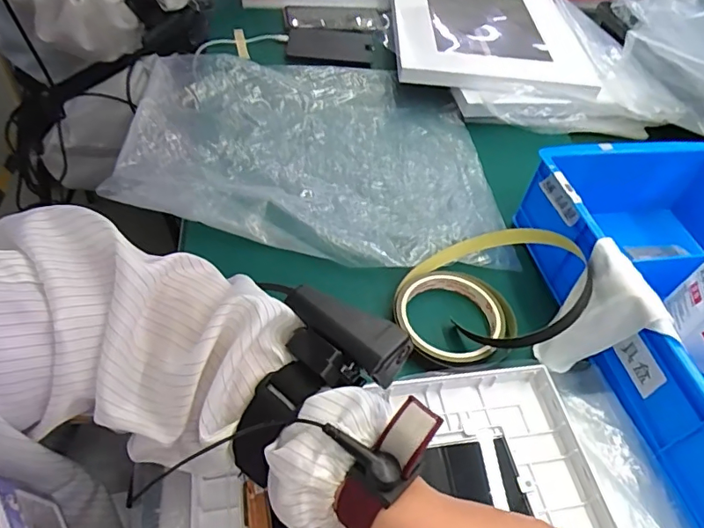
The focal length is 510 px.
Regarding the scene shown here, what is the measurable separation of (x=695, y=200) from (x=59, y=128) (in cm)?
96.6

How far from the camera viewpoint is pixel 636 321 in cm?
35.8

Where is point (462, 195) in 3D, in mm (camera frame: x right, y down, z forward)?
(116, -72, 536)

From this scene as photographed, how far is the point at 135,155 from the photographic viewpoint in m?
0.490

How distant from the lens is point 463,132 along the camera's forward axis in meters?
0.623

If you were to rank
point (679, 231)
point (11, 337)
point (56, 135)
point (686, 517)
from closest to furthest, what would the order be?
point (11, 337) → point (686, 517) → point (679, 231) → point (56, 135)

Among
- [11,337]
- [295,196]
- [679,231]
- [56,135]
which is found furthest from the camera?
[56,135]

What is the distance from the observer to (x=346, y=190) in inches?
20.82

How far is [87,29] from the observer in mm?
719

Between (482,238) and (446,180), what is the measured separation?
113 millimetres

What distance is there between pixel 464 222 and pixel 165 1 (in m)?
0.546

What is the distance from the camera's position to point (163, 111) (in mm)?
566

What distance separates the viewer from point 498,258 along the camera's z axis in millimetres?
478

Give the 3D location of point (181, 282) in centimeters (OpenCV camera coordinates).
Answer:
(-9.8, 1.0, 29.2)

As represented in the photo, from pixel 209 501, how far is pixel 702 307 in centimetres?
37.0

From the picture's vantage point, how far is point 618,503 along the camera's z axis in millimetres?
337

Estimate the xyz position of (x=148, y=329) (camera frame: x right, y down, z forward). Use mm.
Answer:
(-111, 36, 278)

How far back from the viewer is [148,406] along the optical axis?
0.264 metres

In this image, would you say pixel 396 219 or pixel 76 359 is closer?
pixel 76 359

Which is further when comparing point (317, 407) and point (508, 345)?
point (508, 345)

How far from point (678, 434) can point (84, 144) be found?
96.2cm

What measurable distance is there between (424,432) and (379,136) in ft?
1.446

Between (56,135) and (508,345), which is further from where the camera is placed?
(56,135)
